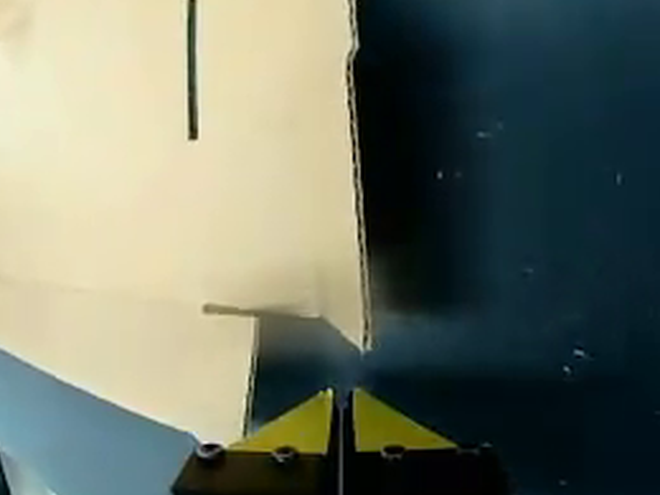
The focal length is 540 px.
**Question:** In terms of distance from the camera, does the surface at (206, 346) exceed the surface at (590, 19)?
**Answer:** Yes

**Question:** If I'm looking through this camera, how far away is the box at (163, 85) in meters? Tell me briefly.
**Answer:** About 0.153 meters from the camera.

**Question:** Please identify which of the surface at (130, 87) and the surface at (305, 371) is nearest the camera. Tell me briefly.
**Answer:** the surface at (305, 371)

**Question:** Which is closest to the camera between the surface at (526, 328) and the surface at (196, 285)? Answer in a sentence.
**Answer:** The surface at (526, 328) is closer to the camera.

